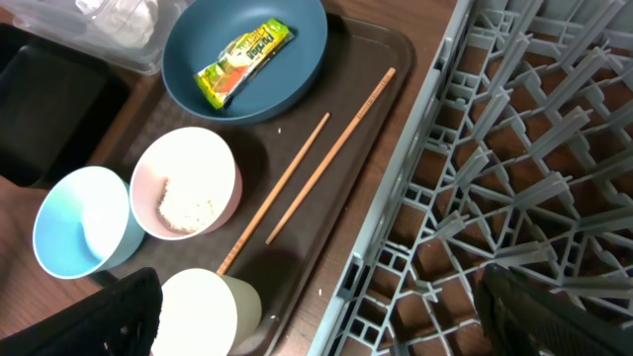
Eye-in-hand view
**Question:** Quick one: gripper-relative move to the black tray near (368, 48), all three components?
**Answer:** Right: 6.4 centimetres / up: 5.1 centimetres / forward: 34.3 centimetres

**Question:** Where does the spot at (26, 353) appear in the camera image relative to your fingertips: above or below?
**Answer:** Below

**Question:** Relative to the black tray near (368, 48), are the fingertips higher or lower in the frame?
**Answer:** Lower

